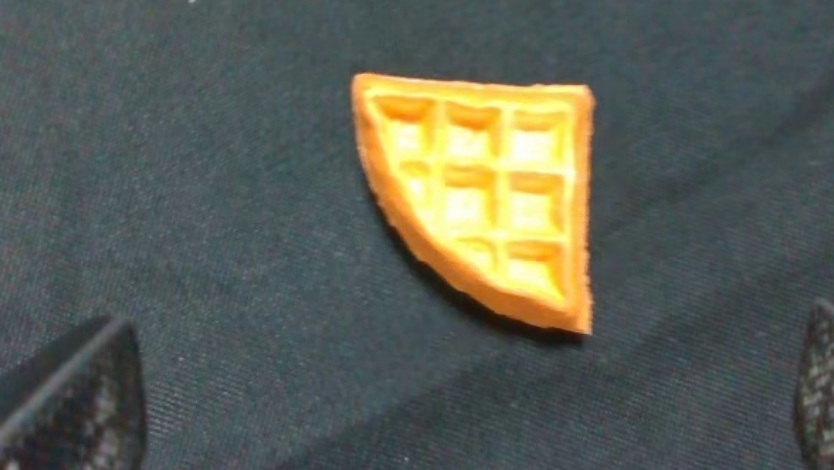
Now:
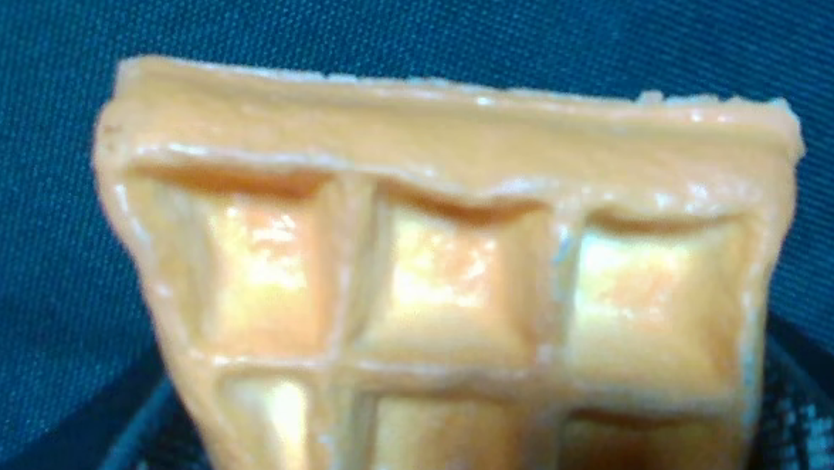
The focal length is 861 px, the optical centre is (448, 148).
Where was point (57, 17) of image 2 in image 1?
[187, 63]
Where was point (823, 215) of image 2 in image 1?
[700, 171]
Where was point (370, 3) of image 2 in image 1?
[397, 47]
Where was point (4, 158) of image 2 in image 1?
[143, 159]
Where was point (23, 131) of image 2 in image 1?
[157, 140]
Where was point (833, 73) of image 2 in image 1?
[693, 79]
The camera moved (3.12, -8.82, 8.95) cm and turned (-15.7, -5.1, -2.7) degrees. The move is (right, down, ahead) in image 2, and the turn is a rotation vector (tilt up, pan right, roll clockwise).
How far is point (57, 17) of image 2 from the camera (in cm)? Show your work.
Match in image 1: (187, 63)
Lens distortion: small
Without the rotation = (187, 63) rotated by (15.7, 5.1, 2.7) degrees = (264, -195)
Disparity in y = -195 - 17 = -212 px
Pixels from centre = -195 - 148 = -343 px
Depth = (focal length * move down - pixels from centre * move ahead) / disparity = (861 * (-8.82) - (-343) * 8.95) / (-212) = (-7594.02 - (-3069.85)) / (-212) = -4524.17 / (-212) = 21.3 cm
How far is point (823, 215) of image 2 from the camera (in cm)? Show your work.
Match in image 1: (700, 171)
Lens distortion: small
Without the rotation = (700, 171) rotated by (15.7, 5.1, 2.7) degrees = (799, -58)
Disparity in y = -58 - 215 = -273 px
Pixels from centre = -58 - 148 = -206 px
Depth = (focal length * move down - pixels from centre * move ahead) / disparity = (861 * (-8.82) - (-206) * 8.95) / (-273) = (-7594.02 - (-1843.7)) / (-273) = -5750.32 / (-273) = 21.1 cm
